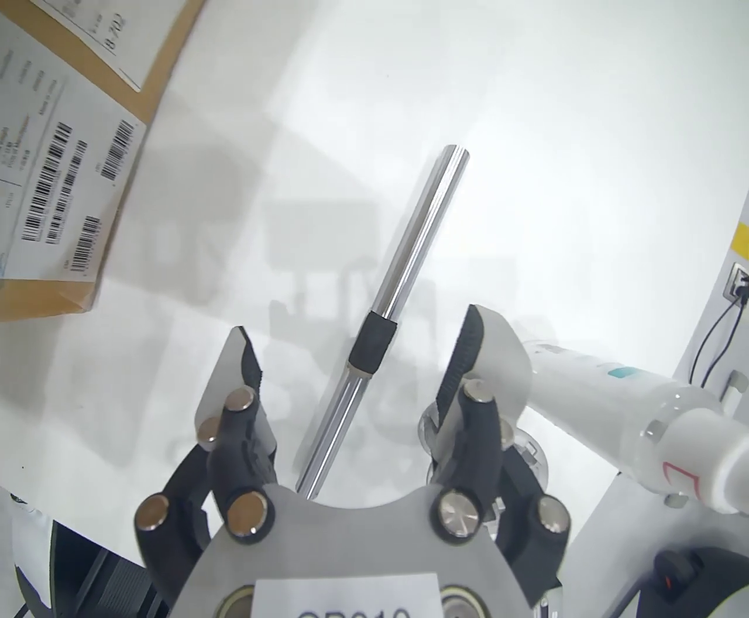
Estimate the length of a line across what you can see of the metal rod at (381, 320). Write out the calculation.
True span ≈ 1.8 cm
Edge pixels: (367, 314), (397, 328)
Apparent span = √((397 - 367)² + (328 - 314)²) = 33 px
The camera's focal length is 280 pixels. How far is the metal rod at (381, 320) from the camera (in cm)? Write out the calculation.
Distance = focal length · true span / apparent span = 280 · 1.8 / 33 = 15.3 cm
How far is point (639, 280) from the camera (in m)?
0.17
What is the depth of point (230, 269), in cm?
17.5
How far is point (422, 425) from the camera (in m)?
0.18
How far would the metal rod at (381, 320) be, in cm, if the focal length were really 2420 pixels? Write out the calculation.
Distance = focal length · true span / apparent span = 2420 · 1.8 / 33 = 132.0 cm
